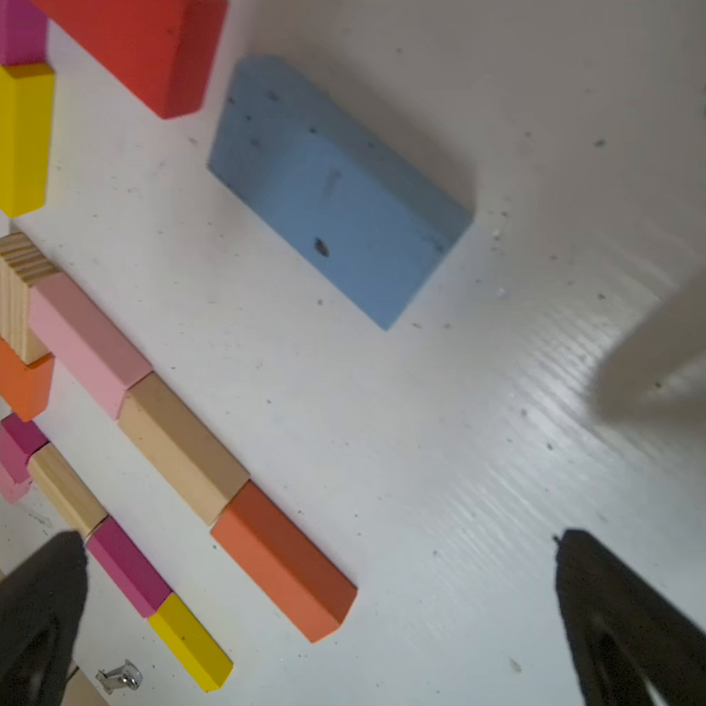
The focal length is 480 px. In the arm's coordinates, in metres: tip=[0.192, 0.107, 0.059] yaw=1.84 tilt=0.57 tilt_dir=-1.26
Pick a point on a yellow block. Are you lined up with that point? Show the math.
Yellow block: at (7, 95)
Spot straight below the gripper: (419, 403)
Gap right in the image ≈ -0.149 m
Gap up in the image ≈ 0.067 m
Image right, in the arm's axes = (cos(yaw), sin(yaw)) = (cos(1.84), sin(1.84)) = (-0.266, 0.964)
Image up, in the arm's axes = (-sin(yaw), cos(yaw)) = (-0.964, -0.266)
Move = gap right × image right + gap up × image up = -0.149 × (-0.266, 0.964) + 0.067 × (-0.964, -0.266) = (-0.025, -0.161) m
Goal = tip + move = (0.192, 0.107) + (-0.025, -0.161) = (0.167, -0.054) m
Distance to move = √((-0.025)² + (-0.161)²) = 0.163 m
Lined up (within 0.02 m)? 0.163 ≥ 0.02, so no
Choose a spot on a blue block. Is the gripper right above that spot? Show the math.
Blue block: at (361, 213)
Spot straight below the gripper: (419, 403)
Gap right in the image ≈ -0.014 m
Gap up in the image ≈ 0.054 m
Image right, in the arm's axes = (cos(yaw), sin(yaw)) = (cos(1.84), sin(1.84)) = (-0.266, 0.964)
Image up, in the arm's axes = (-sin(yaw), cos(yaw)) = (-0.964, -0.266)
Move = gap right × image right + gap up × image up = -0.014 × (-0.266, 0.964) + 0.054 × (-0.964, -0.266) = (-0.048, -0.028) m
Goal = tip + move = (0.192, 0.107) + (-0.048, -0.028) = (0.144, 0.079) m
Distance to move = √((-0.048)² + (-0.028)²) = 0.056 m
Lined up (within 0.02 m)? 0.056 ≥ 0.02, so no
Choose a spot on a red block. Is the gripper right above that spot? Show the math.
Red block: at (130, 1)
Spot straight below the gripper: (419, 403)
Gap right in the image ≈ -0.080 m
Gap up in the image ≈ 0.093 m
Image right, in the arm's axes = (cos(yaw), sin(yaw)) = (cos(1.84), sin(1.84)) = (-0.266, 0.964)
Image up, in the arm's axes = (-sin(yaw), cos(yaw)) = (-0.964, -0.266)
Move = gap right × image right + gap up × image up = -0.080 × (-0.266, 0.964) + 0.093 × (-0.964, -0.266) = (-0.068, -0.102) m
Goal = tip + move = (0.192, 0.107) + (-0.068, -0.102) = (0.124, 0.005) m
Distance to move = √((-0.068)² + (-0.102)²) = 0.123 m
Lined up (within 0.02 m)? 0.123 ≥ 0.02, so no
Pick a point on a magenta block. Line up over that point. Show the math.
Magenta block: at (111, 547)
Spot straight below the gripper: (419, 403)
Gap right in the image ≈ -0.180 m
Gap up in the image ≈ -0.186 m
Image right, in the arm's axes = (cos(yaw), sin(yaw)) = (cos(1.84), sin(1.84)) = (-0.266, 0.964)
Image up, in the arm's axes = (-sin(yaw), cos(yaw)) = (-0.964, -0.266)
Move = gap right × image right + gap up × image up = -0.180 × (-0.266, 0.964) + (-0.186) × (-0.964, -0.266) = (0.227, -0.124) m
Goal = tip + move = (0.192, 0.107) + (0.227, -0.124) = (0.419, -0.017) m
Distance to move = √(0.227² + (-0.124)²) = 0.259 m
Lined up already (within 0.02 m)? 0.259 ≥ 0.02, so no
